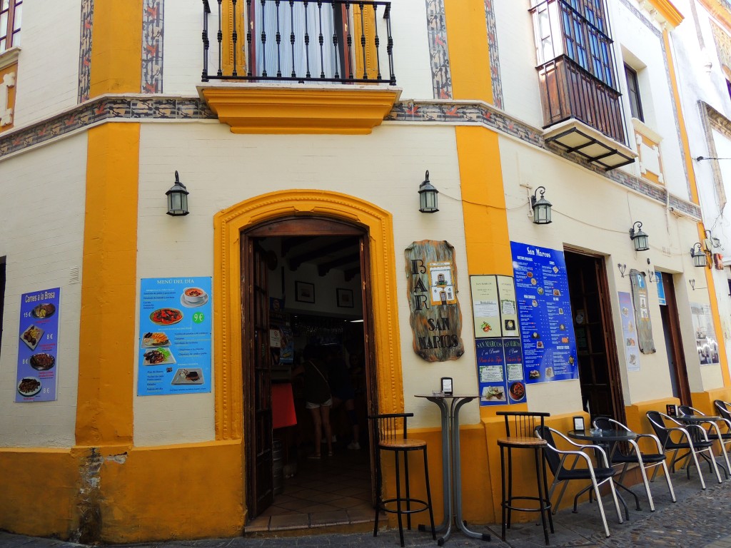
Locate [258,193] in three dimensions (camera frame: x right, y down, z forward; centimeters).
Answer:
(-109, -82, 554)

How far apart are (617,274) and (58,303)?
6867 millimetres

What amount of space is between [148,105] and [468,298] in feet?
12.6

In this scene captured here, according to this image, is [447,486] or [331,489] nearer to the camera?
[447,486]

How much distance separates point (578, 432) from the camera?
5719 mm

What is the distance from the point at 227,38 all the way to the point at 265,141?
127 centimetres

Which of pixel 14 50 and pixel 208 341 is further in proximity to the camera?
pixel 14 50

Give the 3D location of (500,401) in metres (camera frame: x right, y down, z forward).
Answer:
(1.35, 1.28, 5.46)

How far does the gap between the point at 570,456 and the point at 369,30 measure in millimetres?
5268

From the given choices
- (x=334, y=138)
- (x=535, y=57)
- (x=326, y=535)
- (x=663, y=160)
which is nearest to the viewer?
(x=326, y=535)

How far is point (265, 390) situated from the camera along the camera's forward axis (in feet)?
18.6

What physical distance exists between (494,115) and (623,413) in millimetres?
4250

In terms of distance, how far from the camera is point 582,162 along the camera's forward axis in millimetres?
7414

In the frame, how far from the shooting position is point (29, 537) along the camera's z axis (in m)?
4.95

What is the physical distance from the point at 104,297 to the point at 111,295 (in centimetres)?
6

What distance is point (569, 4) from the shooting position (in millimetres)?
7215

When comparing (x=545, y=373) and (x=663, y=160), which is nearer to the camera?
(x=545, y=373)

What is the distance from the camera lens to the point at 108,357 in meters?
5.07

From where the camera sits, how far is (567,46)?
6.96 m

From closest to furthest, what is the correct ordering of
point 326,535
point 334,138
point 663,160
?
point 326,535 < point 334,138 < point 663,160

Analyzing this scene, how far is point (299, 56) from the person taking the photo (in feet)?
20.0

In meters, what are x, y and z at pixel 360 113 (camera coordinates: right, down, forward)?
(-0.06, -1.69, 5.75)

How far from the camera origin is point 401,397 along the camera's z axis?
5.31 metres
